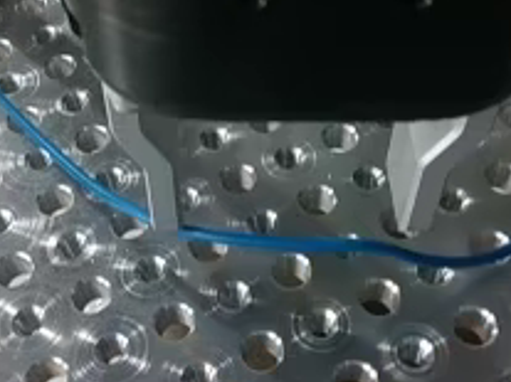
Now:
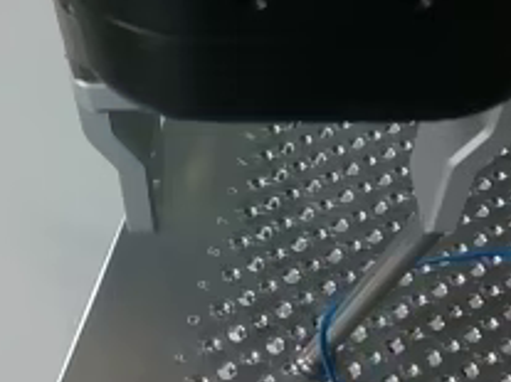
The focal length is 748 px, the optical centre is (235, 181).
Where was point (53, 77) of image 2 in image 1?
out of view
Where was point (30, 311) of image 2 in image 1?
out of view
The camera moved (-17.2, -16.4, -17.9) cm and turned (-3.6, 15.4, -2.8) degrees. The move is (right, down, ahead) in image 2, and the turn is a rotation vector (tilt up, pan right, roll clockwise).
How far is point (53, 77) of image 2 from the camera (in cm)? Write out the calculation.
Match in image 1: out of view, so can't triangulate
Depth ≈ 45.1 cm
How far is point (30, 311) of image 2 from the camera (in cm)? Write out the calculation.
Match in image 1: out of view, so can't triangulate
Depth ≈ 37.0 cm
